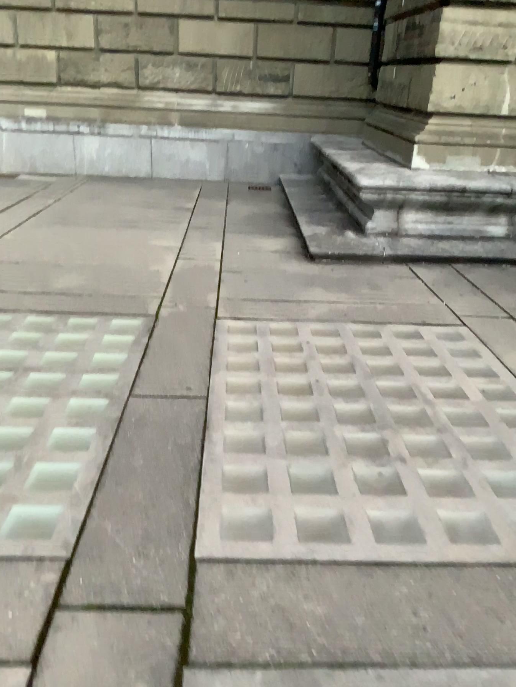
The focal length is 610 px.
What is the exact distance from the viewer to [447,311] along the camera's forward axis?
4390 mm

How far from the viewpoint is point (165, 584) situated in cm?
193

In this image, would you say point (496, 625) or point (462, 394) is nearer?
point (496, 625)

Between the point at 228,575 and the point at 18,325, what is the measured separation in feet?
7.97

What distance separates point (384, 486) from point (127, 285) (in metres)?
2.79

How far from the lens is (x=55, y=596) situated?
1.85m

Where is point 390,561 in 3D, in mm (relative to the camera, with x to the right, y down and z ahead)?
(441, 728, 2054)

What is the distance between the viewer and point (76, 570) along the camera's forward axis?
1.94 metres

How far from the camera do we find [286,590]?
1.92 meters

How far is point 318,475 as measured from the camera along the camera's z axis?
99.0 inches

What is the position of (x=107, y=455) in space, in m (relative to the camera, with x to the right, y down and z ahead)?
(-0.62, 0.46, 2.55)

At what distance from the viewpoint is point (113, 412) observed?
9.46 ft

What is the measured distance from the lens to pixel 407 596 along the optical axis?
75.7 inches

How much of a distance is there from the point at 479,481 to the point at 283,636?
116cm

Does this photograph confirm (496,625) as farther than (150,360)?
No

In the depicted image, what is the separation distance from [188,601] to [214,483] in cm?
61

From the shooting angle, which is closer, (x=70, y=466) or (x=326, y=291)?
(x=70, y=466)

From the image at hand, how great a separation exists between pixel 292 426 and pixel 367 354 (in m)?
1.00

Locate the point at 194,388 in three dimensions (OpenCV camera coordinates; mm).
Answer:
(-328, 234, 3147)

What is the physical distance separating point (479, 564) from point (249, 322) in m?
2.29

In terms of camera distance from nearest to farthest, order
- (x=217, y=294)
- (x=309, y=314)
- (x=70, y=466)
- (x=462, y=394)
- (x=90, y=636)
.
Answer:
(x=90, y=636) < (x=70, y=466) < (x=462, y=394) < (x=309, y=314) < (x=217, y=294)

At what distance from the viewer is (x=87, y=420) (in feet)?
9.19

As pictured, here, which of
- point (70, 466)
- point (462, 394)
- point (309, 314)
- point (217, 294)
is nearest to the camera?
point (70, 466)
